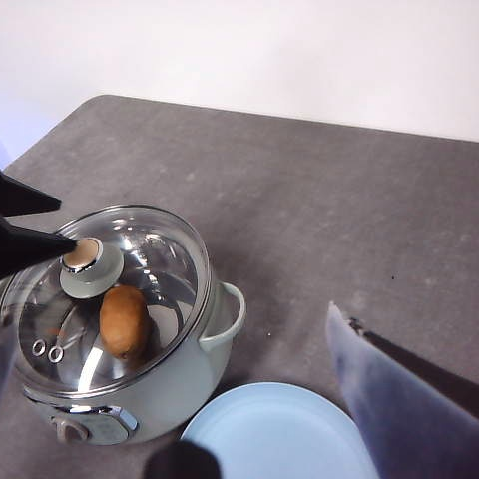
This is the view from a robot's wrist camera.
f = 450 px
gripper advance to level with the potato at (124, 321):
30.3 centimeters.
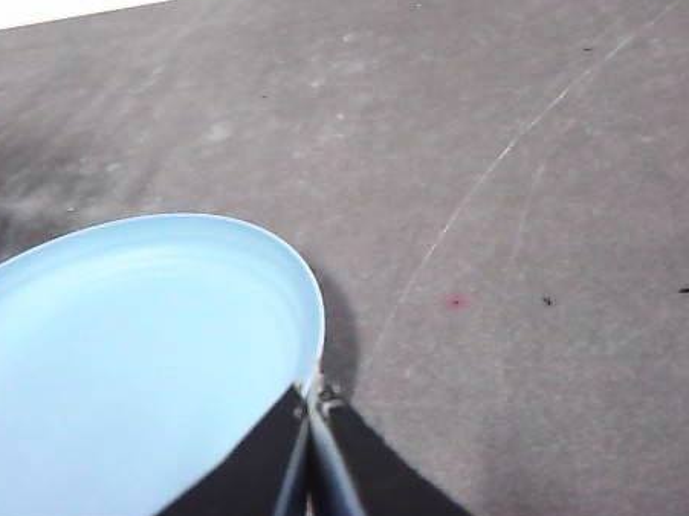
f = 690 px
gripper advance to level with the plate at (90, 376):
14.6 centimeters.
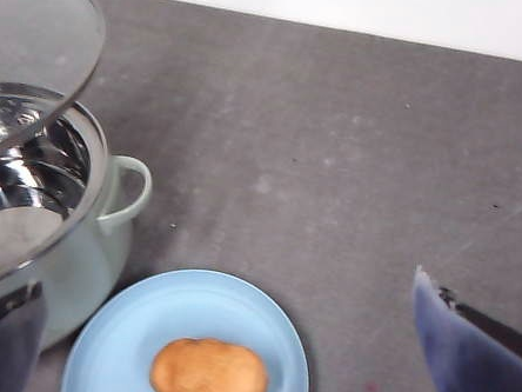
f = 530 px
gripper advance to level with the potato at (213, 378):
21.1 centimeters.
